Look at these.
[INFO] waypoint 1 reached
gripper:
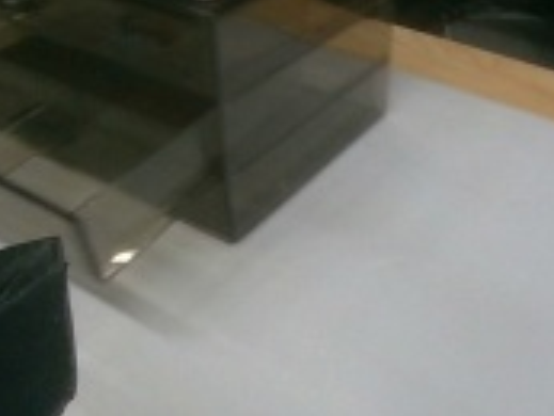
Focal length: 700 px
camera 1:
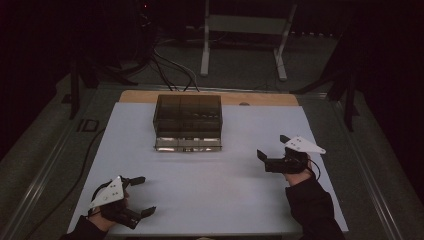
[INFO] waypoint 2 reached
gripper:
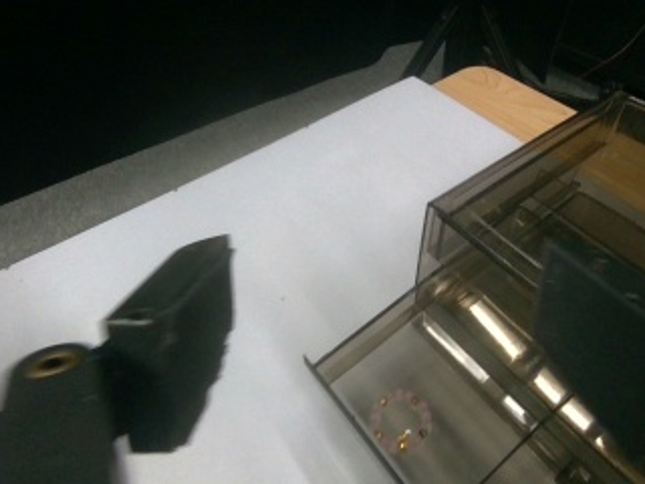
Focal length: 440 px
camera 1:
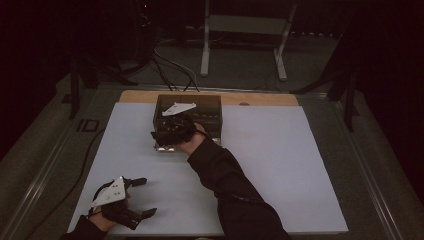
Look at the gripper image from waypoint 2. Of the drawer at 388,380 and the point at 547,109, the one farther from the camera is the point at 547,109.
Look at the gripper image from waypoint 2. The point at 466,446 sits 21 centimeters from the camera.
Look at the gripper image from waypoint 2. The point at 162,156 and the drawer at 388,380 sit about 126 centimeters from each other.
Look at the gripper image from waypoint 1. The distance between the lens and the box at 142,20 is 27 centimeters.
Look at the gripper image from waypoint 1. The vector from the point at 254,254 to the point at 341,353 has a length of 7 centimeters.
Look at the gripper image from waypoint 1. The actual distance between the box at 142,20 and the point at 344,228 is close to 12 centimeters.
